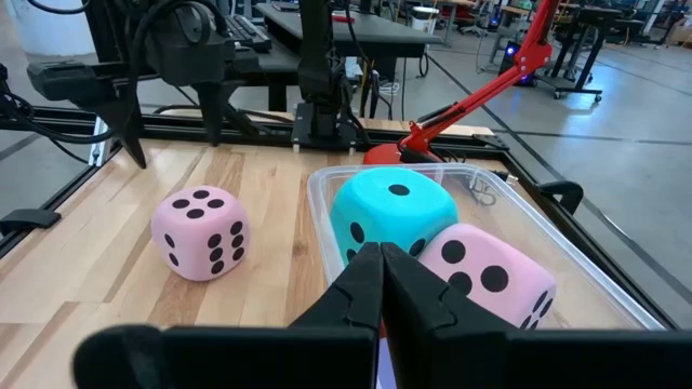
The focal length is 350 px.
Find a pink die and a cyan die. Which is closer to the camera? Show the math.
Pink die: at (200, 226), depth: about 35.2 cm
Cyan die: at (395, 209), depth: about 26.0 cm
Comparison: 26.0 < 35.2
Closer to the camera: cyan die
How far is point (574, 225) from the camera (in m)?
0.532
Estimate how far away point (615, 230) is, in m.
2.044
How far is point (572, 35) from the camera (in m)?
3.821
